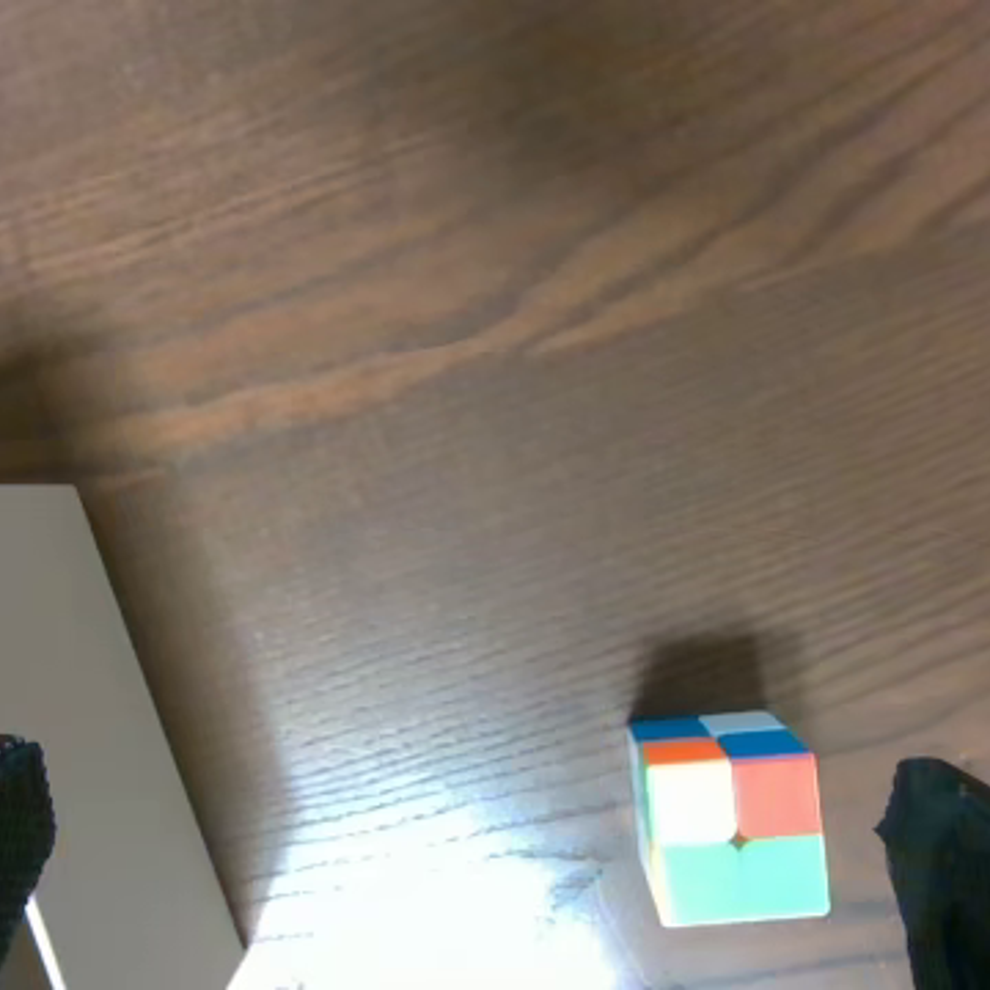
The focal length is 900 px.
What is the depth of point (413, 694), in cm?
32.2
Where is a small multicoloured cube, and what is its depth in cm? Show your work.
Position in the image: (727, 798)
Opposite edges: (719, 716), (739, 919)
Size in the image = √((739 - 719)² + (919 - 716)²) = 204 px
Physical size ≈ 6.1 cm
Distance = focal length · physical size / size in the image = 900 · 6.1 / 204 = 26.9 cm
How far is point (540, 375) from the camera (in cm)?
31.9
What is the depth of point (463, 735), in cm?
32.1
